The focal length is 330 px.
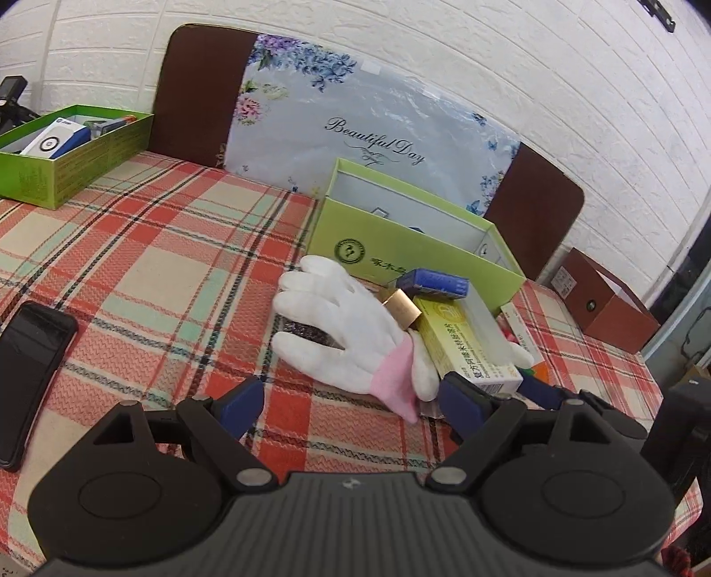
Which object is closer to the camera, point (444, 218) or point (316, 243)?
point (316, 243)

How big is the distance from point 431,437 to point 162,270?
11.87 inches

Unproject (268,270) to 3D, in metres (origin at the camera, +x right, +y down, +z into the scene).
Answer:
(-0.091, -0.032, 0.355)

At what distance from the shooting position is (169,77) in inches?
16.22

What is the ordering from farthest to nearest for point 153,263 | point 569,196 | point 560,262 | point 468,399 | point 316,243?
point 560,262, point 569,196, point 316,243, point 153,263, point 468,399

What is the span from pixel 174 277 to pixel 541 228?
2.128ft

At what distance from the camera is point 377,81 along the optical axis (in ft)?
1.43

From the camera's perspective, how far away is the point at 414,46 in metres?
0.41

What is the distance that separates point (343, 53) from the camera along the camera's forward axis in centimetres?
41.1

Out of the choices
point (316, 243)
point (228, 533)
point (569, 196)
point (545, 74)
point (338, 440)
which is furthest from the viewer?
point (569, 196)

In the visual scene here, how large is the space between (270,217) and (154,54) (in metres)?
0.41

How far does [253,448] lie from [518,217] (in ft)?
1.99

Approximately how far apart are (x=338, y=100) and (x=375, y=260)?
281 mm

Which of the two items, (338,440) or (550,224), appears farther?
(550,224)

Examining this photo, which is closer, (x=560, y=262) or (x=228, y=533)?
(x=228, y=533)

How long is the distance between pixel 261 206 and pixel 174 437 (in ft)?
1.36

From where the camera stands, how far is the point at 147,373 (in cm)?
21.1

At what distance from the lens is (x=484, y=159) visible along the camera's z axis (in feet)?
1.68

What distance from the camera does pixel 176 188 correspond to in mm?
412

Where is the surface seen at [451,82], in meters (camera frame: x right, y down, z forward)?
(0.168, -0.365, 0.449)

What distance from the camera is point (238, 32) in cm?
37.7

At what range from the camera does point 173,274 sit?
296mm

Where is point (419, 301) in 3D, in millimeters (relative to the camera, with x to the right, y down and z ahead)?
(64, 1, 304)
